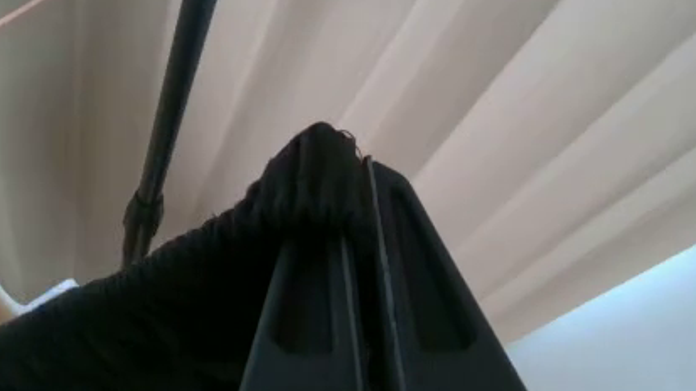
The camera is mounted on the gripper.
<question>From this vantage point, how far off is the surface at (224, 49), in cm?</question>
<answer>65.9 cm</answer>
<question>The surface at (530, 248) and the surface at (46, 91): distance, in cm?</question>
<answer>85.8 cm</answer>
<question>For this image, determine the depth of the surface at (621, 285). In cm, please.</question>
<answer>115.6 cm</answer>
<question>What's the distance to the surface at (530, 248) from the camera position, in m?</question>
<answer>1.044 m</answer>
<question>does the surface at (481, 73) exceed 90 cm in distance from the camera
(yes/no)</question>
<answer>no</answer>
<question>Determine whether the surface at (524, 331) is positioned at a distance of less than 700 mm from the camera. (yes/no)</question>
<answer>no</answer>
